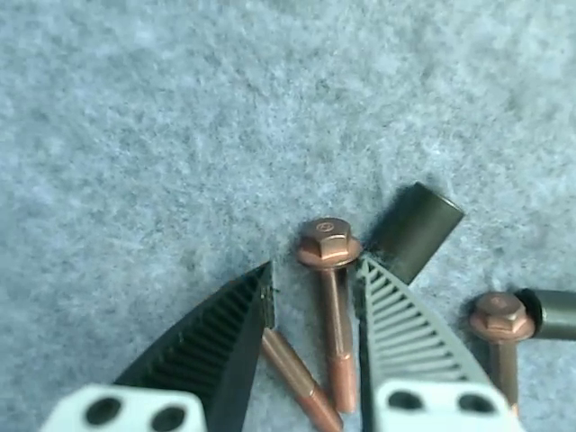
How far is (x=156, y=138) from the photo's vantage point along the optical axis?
116 millimetres

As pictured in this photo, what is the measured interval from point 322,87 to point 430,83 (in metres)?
0.034

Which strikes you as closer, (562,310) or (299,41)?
(299,41)

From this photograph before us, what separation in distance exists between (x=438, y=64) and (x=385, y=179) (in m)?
0.038

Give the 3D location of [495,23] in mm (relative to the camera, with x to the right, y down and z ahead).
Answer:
(63, -58, 123)

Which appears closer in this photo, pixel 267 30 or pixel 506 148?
pixel 267 30

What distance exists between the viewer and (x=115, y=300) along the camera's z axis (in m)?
0.127

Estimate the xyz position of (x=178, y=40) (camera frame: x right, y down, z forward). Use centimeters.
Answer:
(-3.0, -4.7, 11.0)

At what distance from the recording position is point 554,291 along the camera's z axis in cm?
14.7

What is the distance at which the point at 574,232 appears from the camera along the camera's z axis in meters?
0.148

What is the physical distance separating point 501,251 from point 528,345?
4.4cm

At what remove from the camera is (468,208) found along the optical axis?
0.138 meters

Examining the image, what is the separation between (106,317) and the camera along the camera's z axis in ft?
0.419

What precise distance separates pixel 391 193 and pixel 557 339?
83mm

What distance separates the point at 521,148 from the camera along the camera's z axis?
0.444 feet

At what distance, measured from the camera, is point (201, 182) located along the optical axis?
0.121 meters
